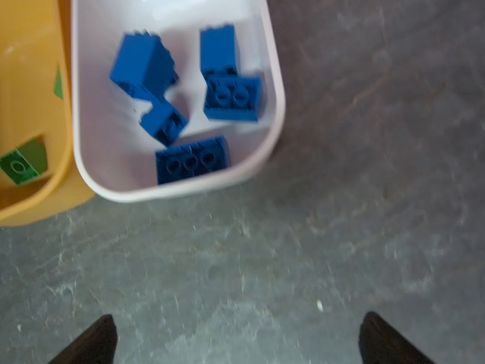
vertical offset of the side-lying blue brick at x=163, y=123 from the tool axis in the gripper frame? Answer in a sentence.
The up/down move of the end effector in its own frame that lines it up with the side-lying blue brick at x=163, y=123 is 3.5 cm up.
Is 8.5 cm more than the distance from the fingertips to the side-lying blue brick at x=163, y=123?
no
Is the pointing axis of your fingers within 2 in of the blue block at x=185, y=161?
yes
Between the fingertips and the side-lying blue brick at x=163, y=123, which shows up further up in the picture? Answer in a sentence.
The side-lying blue brick at x=163, y=123 is further up in the picture.
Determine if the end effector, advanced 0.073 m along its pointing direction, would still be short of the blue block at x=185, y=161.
yes
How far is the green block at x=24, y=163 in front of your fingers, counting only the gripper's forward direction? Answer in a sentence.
The approach-axis offset between the TCP and the green block at x=24, y=163 is 18.4 cm.
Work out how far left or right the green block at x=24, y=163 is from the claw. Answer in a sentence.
The left-right offset of the green block at x=24, y=163 with respect to the end effector is 21.5 cm to the left.
